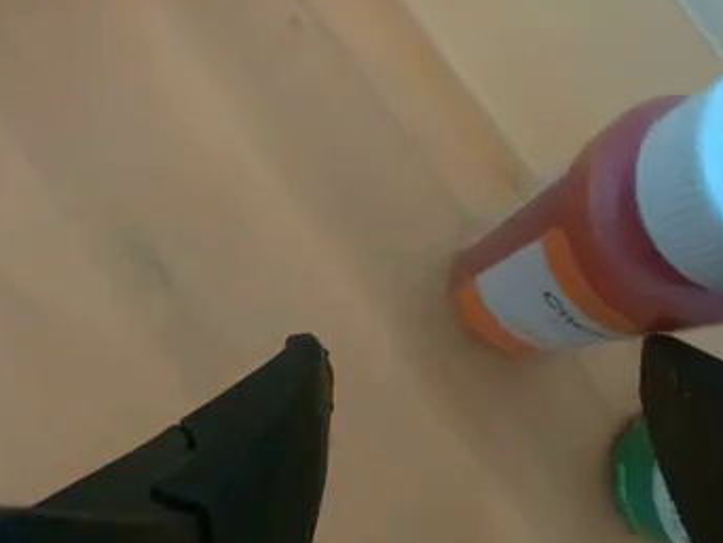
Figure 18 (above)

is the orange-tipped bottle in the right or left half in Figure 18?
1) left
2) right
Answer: 2)
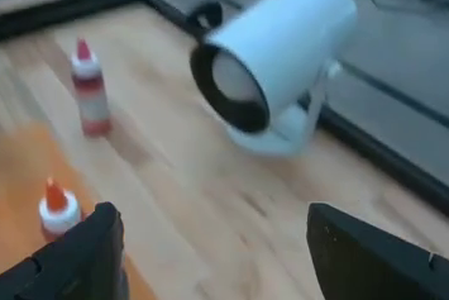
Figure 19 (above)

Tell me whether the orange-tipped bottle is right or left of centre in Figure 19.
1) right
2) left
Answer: 2)
